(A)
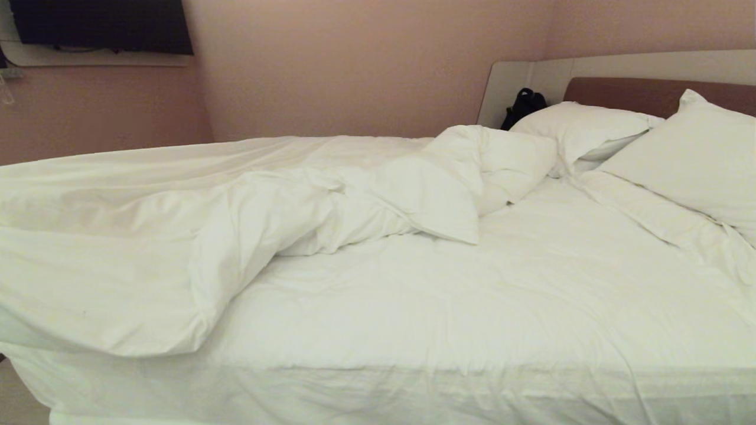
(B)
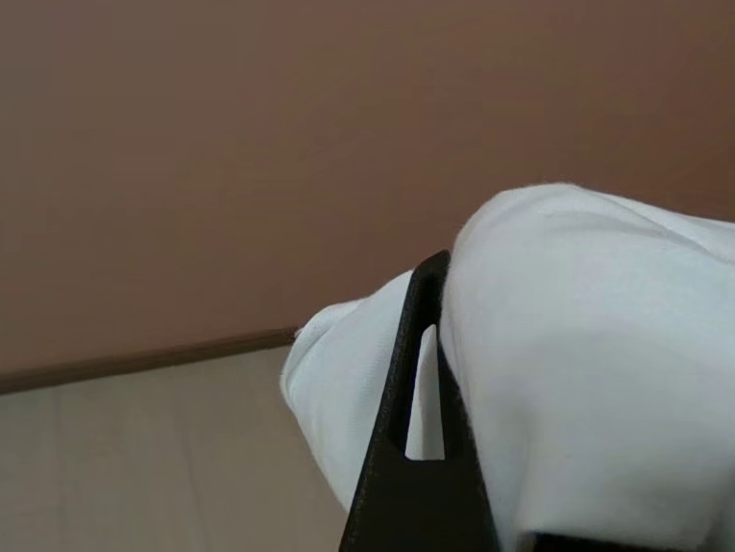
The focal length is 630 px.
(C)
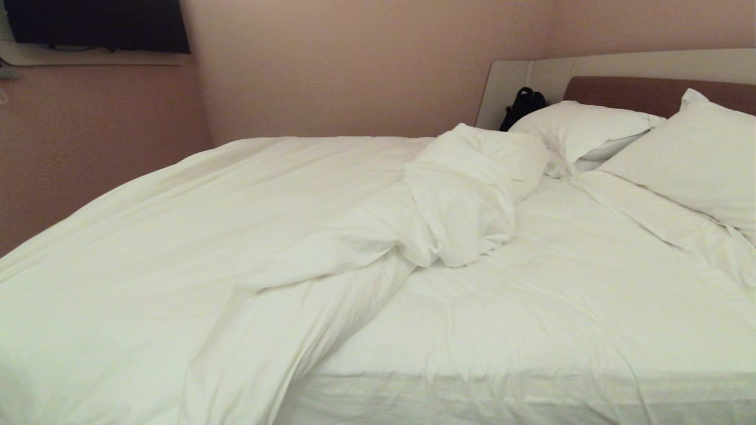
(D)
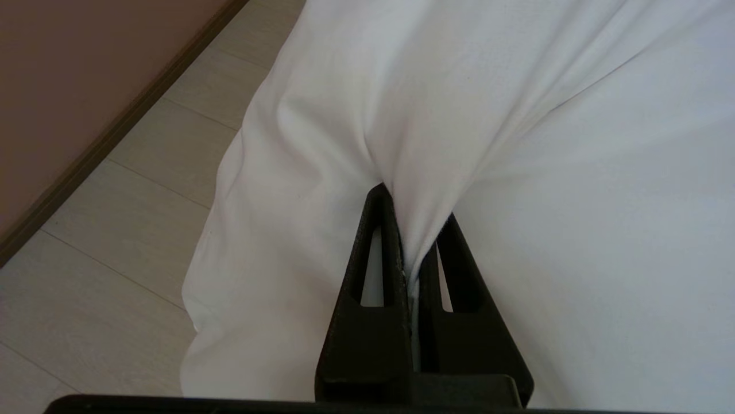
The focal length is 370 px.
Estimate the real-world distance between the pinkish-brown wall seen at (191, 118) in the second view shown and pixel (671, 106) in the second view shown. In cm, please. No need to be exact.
98 centimetres.
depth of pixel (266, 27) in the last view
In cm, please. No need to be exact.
97 centimetres.
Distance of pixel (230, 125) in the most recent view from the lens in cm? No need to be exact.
87 centimetres.
